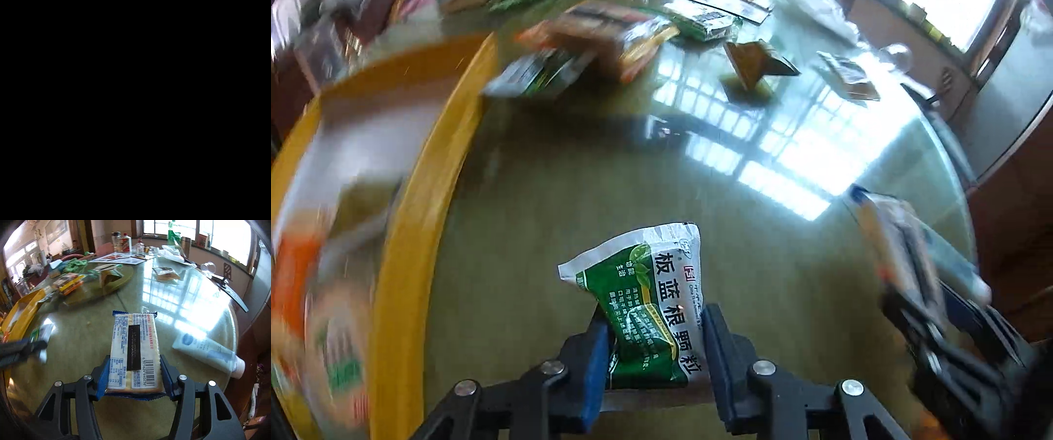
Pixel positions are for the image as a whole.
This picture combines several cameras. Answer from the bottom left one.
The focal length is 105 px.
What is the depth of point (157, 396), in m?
0.10
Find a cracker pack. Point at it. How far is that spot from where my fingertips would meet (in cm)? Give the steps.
Where the fingertips would meet: at (135, 360), depth ≈ 12.9 cm
Cracker pack: at (135, 350), depth ≈ 11.3 cm
Ahead = object depth - fingertip depth = 11.3 - 12.9 = -1.6 cm
Right of the fingertips ≈ 0.0 cm
Down from the fingertips ≈ -1.6 cm
Total distance = sqrt(ahead^2 + right^2 + down^2) = sqrt((-1.6)^2 + 0.0^2 + (-1.6)^2) = 2.3 cm
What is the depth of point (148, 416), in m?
0.10
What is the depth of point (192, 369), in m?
0.14
